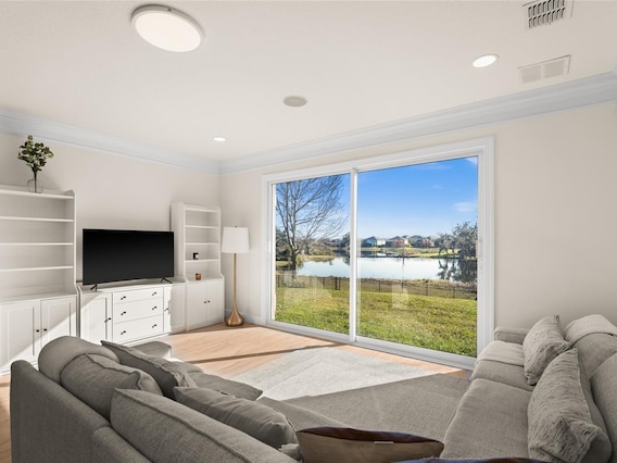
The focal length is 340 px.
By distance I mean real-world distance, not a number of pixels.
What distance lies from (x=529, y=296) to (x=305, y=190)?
3098mm

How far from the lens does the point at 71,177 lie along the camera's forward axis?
14.0ft

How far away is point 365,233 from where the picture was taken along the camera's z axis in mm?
4504

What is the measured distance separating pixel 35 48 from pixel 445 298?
431cm

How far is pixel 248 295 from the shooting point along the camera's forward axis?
18.6 ft

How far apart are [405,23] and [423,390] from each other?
289 cm

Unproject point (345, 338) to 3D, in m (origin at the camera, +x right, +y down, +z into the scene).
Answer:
(0.50, 1.42, 4.57)

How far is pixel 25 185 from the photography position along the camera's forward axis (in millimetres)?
3909

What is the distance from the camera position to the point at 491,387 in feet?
6.85

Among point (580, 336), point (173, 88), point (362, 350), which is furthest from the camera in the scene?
point (362, 350)

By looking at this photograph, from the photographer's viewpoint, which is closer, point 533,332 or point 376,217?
point 533,332

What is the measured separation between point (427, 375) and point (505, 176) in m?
2.12

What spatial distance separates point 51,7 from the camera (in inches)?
79.6

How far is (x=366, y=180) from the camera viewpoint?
450cm

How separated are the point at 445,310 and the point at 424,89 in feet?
7.79

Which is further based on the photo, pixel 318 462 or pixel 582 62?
pixel 582 62

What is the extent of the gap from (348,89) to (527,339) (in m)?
2.50

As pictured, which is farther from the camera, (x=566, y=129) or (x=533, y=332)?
(x=566, y=129)

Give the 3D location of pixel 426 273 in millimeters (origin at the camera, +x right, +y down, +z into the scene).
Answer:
(1385, 492, 4042)

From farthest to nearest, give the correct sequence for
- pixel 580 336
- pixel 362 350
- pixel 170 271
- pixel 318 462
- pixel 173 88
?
pixel 170 271 → pixel 362 350 → pixel 173 88 → pixel 580 336 → pixel 318 462

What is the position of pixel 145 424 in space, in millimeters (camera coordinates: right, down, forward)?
(-493, 582, 1039)

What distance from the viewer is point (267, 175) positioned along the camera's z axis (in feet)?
17.5

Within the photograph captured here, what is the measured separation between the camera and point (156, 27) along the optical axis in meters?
2.17
